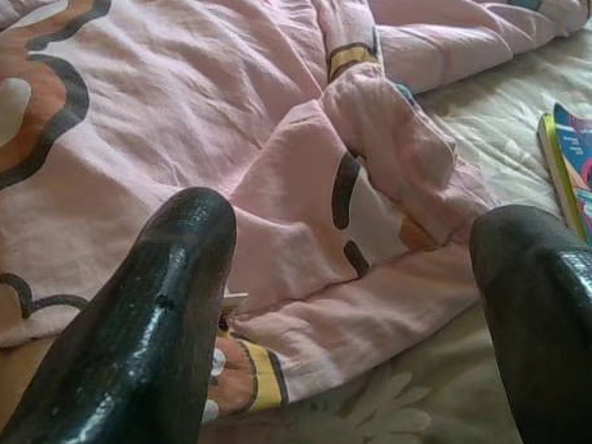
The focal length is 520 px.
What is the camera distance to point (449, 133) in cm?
37.8

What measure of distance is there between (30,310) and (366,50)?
25.9 cm

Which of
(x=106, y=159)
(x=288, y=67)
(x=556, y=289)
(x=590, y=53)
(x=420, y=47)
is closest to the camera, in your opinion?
(x=556, y=289)

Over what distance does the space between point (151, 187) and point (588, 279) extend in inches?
7.63

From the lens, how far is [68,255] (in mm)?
203

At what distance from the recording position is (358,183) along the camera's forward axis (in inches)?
10.32

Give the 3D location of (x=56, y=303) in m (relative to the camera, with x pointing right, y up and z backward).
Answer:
(-0.088, -0.030, -0.194)

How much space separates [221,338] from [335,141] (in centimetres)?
11.4

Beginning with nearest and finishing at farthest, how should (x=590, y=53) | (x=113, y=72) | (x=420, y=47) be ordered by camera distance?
(x=113, y=72) → (x=420, y=47) → (x=590, y=53)

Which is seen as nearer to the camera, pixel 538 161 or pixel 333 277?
pixel 333 277

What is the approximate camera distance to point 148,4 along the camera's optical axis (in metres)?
0.315

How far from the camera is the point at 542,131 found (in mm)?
374

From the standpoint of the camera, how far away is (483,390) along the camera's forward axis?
0.844ft

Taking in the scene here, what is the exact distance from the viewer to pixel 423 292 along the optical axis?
0.858ft

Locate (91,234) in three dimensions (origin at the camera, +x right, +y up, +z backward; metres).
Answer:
(-0.081, -0.005, -0.208)

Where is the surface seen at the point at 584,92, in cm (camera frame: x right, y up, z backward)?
(24.8, 11.1, -42.6)

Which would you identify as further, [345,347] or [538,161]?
[538,161]

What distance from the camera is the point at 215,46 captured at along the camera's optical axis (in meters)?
0.300

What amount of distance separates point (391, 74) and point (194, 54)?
0.490 ft

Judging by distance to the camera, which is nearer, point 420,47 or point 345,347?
point 345,347

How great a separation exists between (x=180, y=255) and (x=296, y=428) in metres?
0.212

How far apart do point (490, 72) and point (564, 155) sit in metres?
0.128

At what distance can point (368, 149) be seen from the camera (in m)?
0.268
